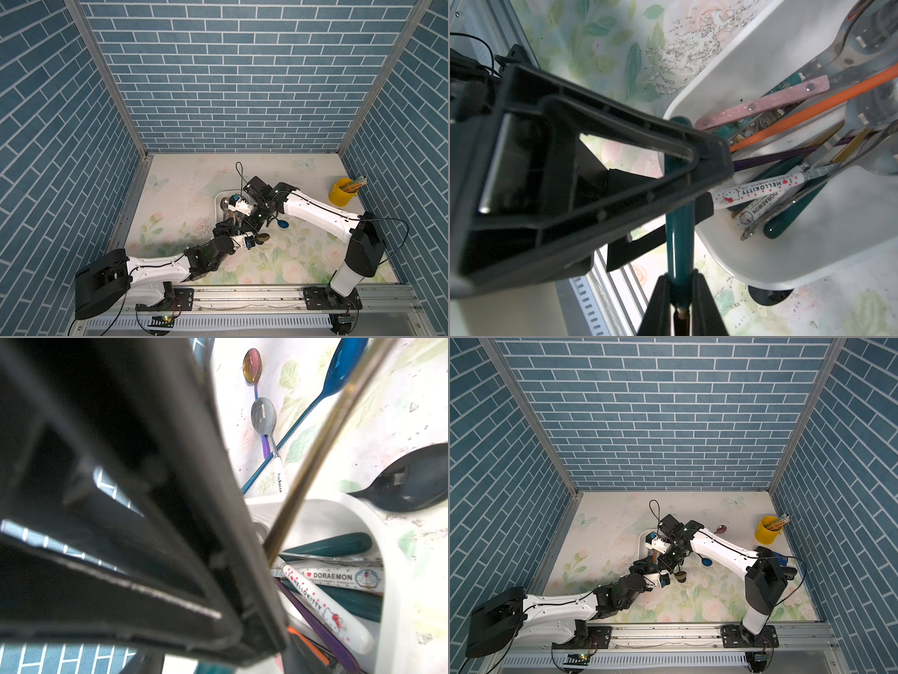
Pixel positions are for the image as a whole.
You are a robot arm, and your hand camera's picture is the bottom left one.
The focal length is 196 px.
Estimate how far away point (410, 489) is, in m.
0.128
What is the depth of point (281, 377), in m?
0.272
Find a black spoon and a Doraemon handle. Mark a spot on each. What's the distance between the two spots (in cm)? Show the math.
Black spoon: at (421, 477), depth ≈ 12.4 cm
Doraemon handle: at (339, 576), depth ≈ 14.5 cm
Offset across the image ≈ 7.6 cm
Depth offset = 14.5 − 12.4 = 2.1 cm
Straight-line distance = √(offset across the image² + depth offset²) = √(7.6² + 2.1²) = 7.9 cm
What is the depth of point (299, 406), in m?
0.234
